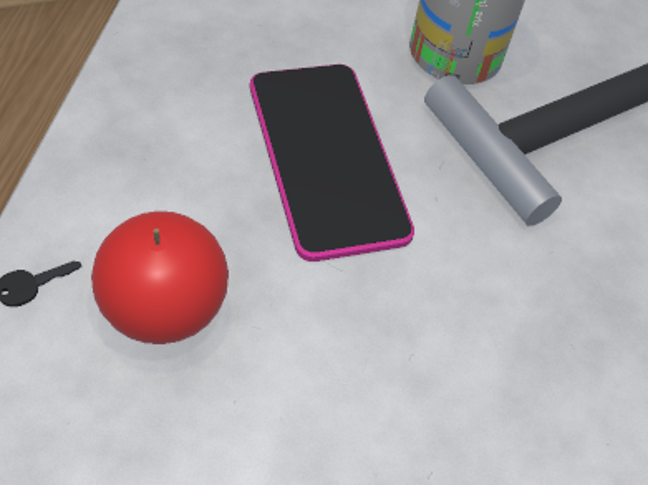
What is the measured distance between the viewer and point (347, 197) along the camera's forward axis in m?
0.51

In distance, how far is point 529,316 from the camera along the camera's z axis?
0.49m

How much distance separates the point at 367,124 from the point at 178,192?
0.417 ft

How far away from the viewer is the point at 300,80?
56.6 cm

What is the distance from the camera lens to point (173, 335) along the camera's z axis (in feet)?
1.40

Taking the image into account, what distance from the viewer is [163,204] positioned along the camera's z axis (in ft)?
1.67

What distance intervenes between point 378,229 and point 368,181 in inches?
1.41

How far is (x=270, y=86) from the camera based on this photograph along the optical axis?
1.836ft

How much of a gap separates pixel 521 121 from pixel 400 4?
15.1 centimetres

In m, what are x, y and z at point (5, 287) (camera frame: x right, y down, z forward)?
(-0.168, 0.024, 0.465)

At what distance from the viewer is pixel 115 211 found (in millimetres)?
503

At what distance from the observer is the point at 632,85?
57.1 centimetres

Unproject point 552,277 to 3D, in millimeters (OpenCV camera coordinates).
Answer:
(135, 21, 506)

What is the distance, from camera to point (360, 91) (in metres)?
0.56

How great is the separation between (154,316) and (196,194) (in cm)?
11.8

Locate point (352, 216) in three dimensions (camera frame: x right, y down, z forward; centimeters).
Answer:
(1.7, -1.6, 50.7)
